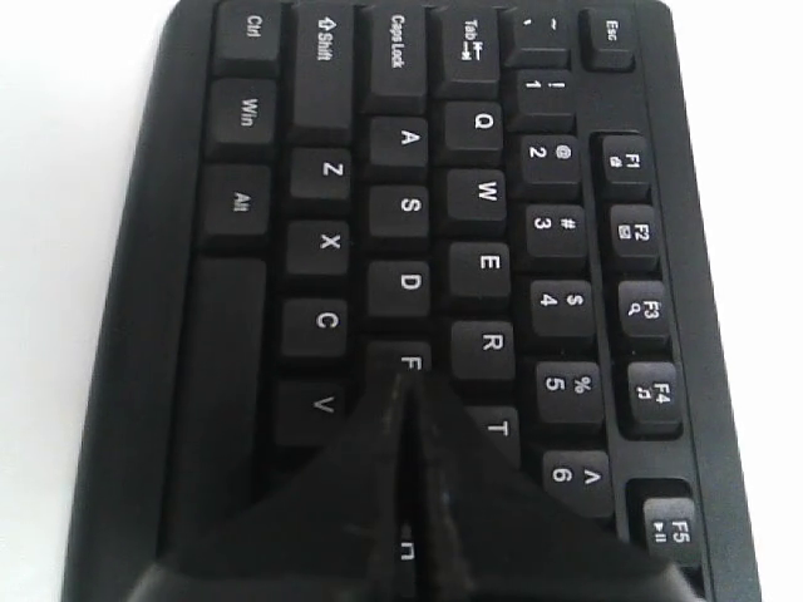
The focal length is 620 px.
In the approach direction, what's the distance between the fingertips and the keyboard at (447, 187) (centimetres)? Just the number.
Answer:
4.9
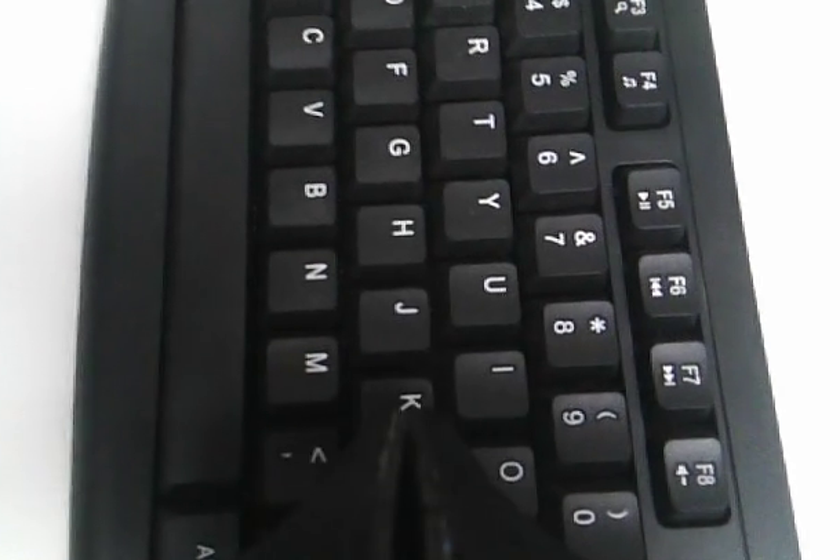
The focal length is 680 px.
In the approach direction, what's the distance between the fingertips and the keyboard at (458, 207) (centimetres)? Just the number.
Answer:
4.5
